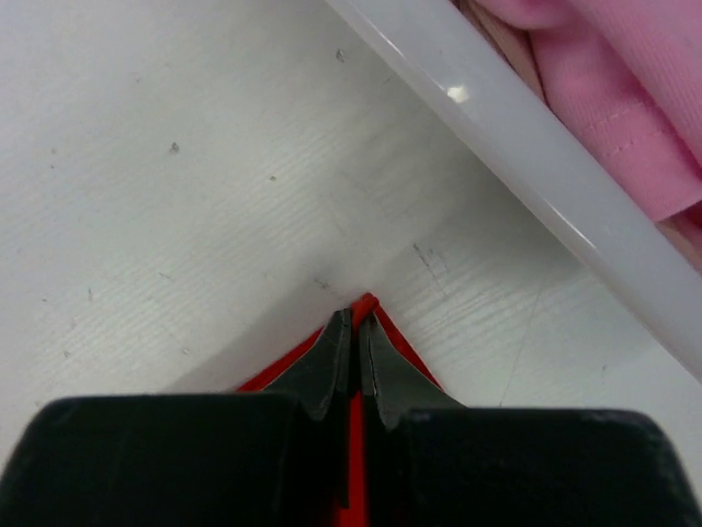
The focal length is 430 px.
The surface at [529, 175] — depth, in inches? 3.1 inches
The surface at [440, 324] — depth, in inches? 7.4 inches
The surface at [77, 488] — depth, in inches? 1.2 inches
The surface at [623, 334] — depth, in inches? 7.6 inches
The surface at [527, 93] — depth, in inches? 2.9 inches
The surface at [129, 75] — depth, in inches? 6.6 inches
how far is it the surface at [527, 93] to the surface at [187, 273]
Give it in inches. 5.9 inches
